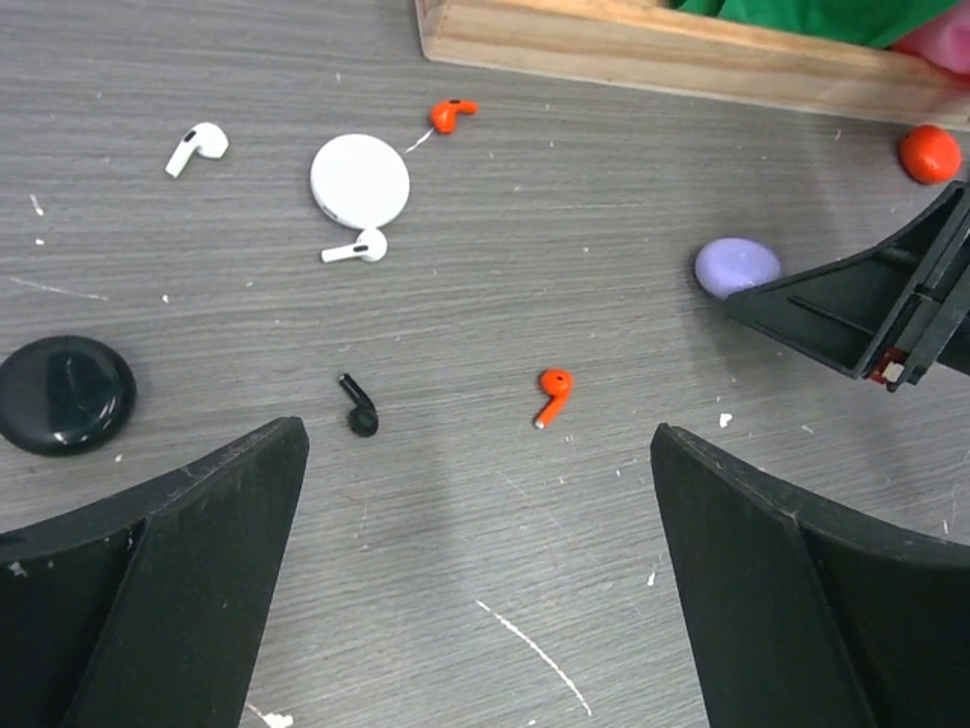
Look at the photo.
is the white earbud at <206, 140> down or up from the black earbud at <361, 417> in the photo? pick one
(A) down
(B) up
B

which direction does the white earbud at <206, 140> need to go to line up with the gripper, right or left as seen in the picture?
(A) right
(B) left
A

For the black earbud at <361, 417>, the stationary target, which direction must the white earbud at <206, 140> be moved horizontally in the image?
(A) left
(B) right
B

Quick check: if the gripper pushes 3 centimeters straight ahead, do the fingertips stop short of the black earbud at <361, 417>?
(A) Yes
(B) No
A

